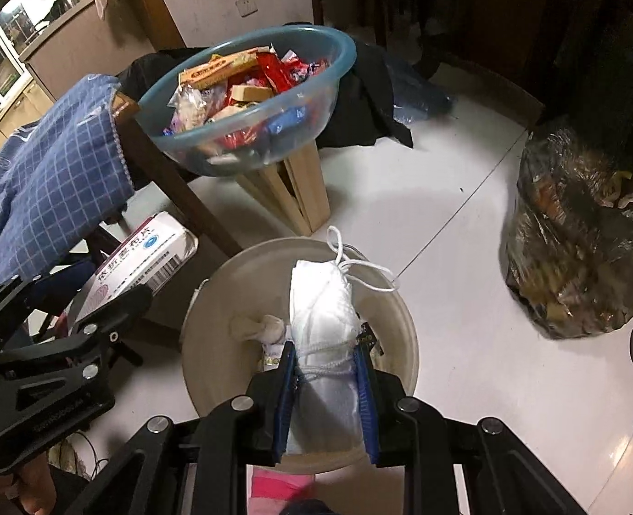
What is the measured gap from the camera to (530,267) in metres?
0.42

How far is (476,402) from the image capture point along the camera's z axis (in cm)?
40.7

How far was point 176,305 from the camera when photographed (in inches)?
24.15

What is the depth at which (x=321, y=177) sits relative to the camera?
51.5 centimetres

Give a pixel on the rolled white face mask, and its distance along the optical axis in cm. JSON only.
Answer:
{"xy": [324, 332], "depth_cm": 11.3}

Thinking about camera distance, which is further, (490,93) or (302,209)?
(490,93)

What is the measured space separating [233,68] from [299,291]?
0.40 metres

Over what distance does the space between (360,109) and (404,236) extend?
0.36m

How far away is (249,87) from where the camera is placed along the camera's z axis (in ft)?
1.08

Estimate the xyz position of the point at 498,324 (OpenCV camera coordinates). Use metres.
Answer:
(0.358, 0.125, 0.460)

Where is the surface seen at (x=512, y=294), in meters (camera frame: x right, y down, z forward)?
(0.403, 0.069, 0.478)

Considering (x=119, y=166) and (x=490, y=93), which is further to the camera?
(x=490, y=93)

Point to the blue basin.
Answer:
(253, 103)

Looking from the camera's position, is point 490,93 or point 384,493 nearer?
point 384,493

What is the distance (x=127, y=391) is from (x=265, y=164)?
62.9 cm

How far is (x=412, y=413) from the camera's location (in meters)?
0.07

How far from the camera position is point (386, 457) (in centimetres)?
5.9

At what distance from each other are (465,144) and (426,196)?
0.802 feet

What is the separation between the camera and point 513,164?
2.018 feet

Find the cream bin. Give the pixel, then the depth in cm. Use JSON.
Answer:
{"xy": [216, 314], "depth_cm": 33.2}
